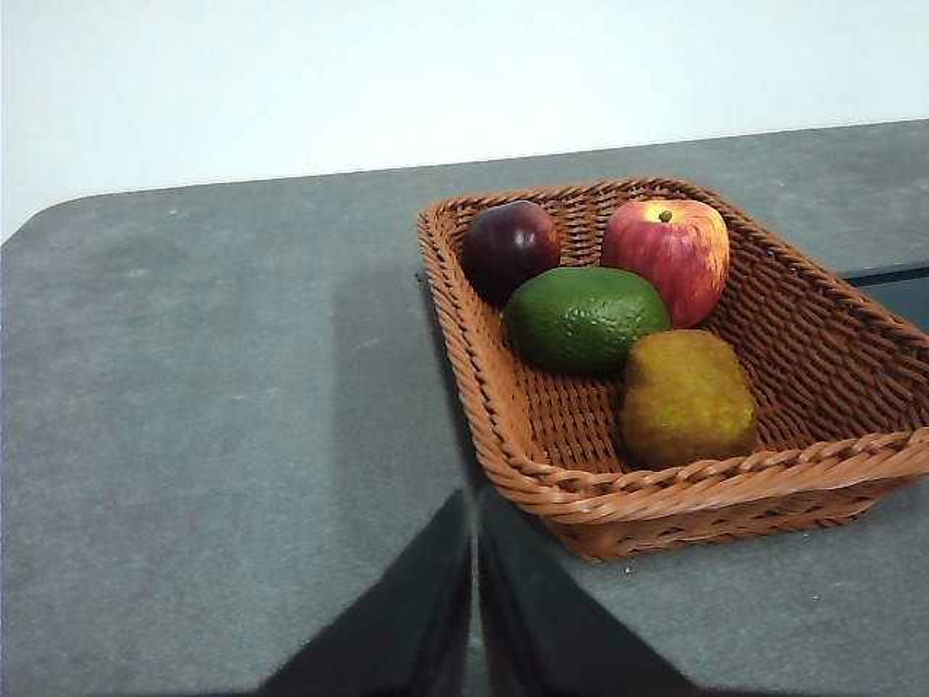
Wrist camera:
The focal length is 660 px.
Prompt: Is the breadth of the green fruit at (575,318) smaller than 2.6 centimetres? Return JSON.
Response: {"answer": false}

